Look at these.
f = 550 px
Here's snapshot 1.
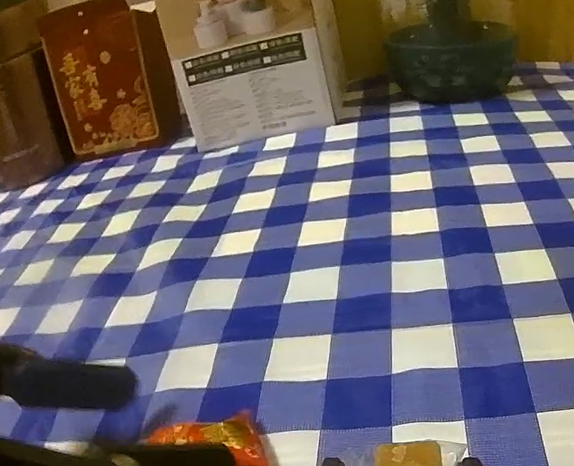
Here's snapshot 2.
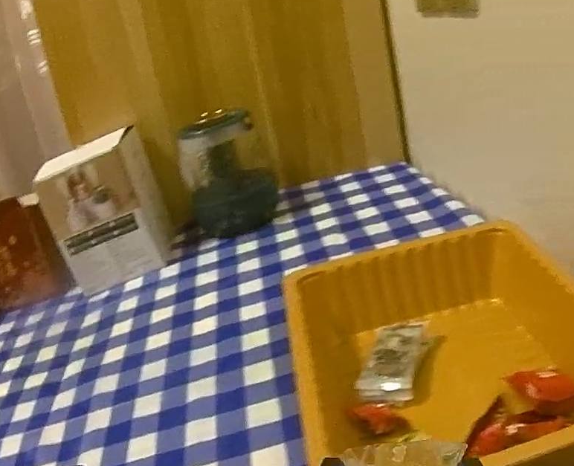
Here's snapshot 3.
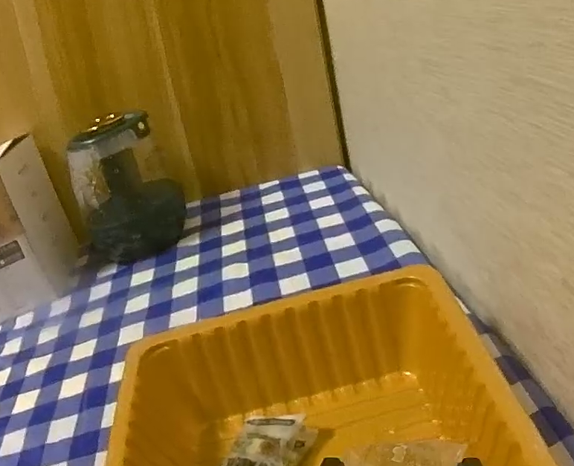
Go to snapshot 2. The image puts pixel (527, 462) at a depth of 25 centimeters.
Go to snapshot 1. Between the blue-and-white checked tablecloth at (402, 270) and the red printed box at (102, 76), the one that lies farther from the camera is the red printed box.
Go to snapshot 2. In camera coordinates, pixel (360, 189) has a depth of 83 centimeters.
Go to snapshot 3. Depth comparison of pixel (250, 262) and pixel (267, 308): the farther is pixel (250, 262).
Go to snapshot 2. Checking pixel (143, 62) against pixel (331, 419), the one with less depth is pixel (331, 419).
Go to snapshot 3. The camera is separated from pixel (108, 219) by 64 centimeters.
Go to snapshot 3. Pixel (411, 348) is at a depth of 36 centimeters.
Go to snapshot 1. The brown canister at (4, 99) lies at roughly 54 centimeters from the camera.
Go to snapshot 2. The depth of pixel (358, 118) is 88 centimeters.
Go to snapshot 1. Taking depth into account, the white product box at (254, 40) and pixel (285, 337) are 30 centimeters apart.
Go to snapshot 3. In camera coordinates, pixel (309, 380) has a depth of 37 centimeters.
